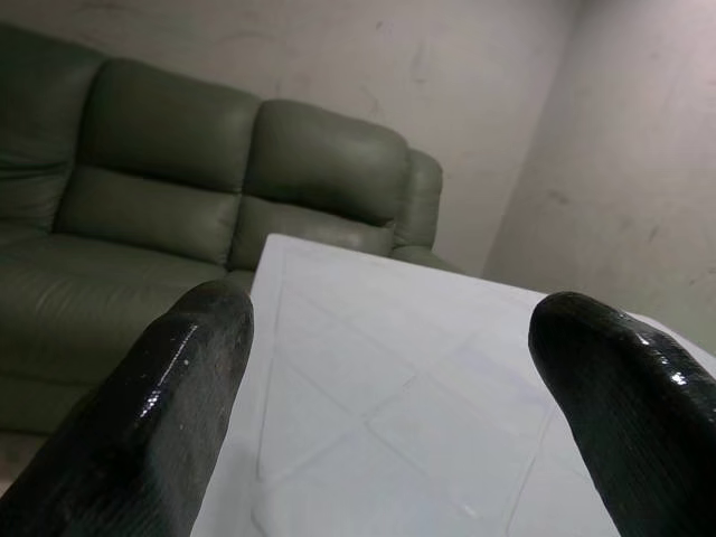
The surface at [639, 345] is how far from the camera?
~7.3 cm

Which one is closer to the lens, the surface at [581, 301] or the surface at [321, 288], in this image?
the surface at [581, 301]

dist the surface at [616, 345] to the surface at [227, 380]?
~6.9 cm

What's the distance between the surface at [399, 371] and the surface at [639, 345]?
~36.3 cm

